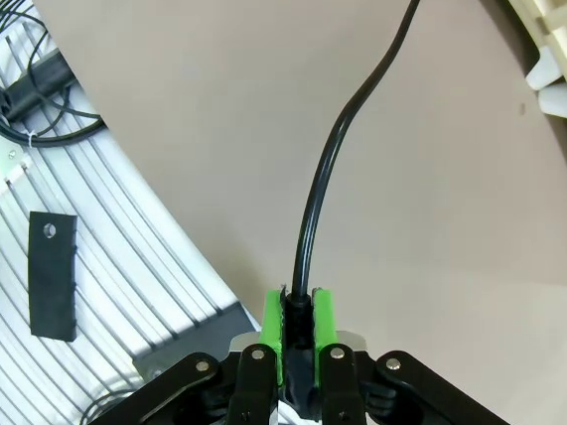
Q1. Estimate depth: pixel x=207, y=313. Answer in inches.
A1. It's roughly 15.8 inches from the lens.

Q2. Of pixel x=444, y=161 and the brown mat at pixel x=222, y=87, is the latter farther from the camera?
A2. no

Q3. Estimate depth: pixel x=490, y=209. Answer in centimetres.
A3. Approximately 31.8 centimetres.

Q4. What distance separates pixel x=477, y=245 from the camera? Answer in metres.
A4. 0.315 metres.

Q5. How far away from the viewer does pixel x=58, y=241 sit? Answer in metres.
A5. 0.350 metres or so.

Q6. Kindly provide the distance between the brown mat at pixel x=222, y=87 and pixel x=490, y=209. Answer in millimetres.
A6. roughly 274 millimetres

